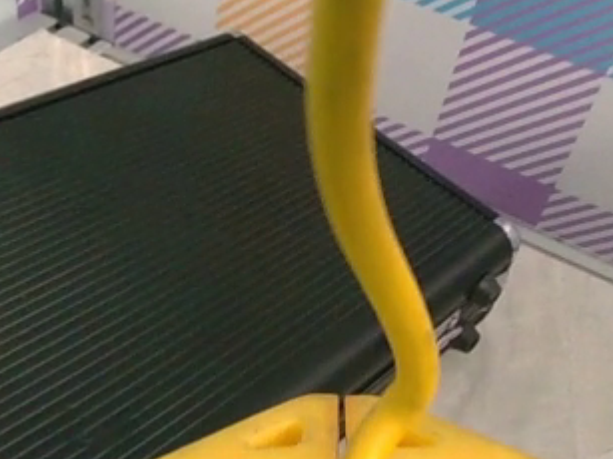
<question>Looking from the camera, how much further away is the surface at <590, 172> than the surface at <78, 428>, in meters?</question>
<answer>0.241m.</answer>
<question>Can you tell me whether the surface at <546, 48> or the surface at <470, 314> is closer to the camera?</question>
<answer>The surface at <470, 314>.</answer>
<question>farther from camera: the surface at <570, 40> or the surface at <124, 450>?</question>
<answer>The surface at <570, 40>.</answer>
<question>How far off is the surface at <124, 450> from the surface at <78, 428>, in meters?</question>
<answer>0.016m.</answer>
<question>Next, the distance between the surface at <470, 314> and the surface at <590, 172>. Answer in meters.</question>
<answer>0.195m.</answer>
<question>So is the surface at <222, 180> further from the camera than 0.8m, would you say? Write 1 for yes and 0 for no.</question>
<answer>0</answer>
